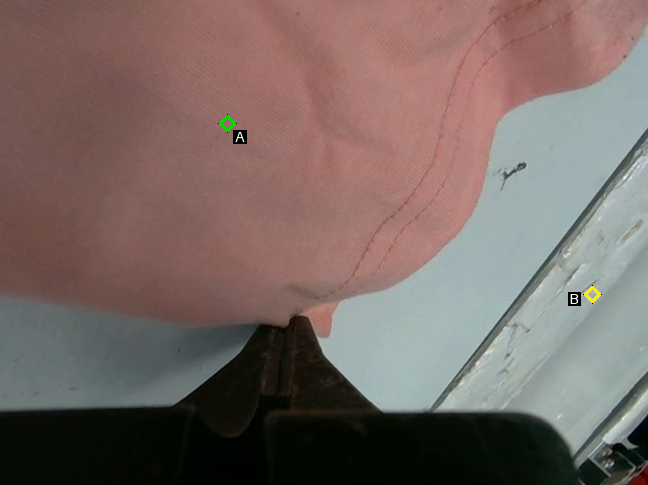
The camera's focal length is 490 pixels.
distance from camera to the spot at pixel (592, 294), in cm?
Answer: 27.8 centimetres
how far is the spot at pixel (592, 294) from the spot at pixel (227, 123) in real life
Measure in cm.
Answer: 25.7 centimetres
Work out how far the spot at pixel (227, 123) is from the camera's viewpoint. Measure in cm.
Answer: 9.3 centimetres
